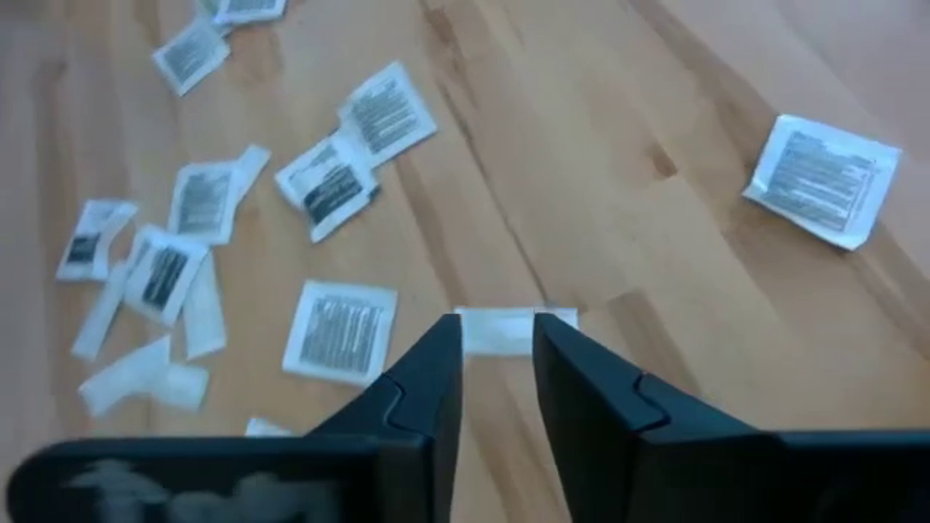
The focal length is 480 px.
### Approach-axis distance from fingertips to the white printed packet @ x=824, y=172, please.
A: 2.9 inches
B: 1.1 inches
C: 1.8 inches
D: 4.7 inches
D: 4.7 inches

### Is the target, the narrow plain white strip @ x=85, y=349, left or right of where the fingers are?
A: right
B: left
B: left

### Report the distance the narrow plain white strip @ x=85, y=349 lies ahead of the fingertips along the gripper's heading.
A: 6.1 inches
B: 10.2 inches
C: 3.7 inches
A: 6.1 inches

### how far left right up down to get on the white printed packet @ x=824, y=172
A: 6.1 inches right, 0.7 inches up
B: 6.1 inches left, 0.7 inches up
A: 6.1 inches right, 0.7 inches up

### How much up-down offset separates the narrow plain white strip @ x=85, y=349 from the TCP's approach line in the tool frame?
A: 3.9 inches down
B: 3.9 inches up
A: 3.9 inches down

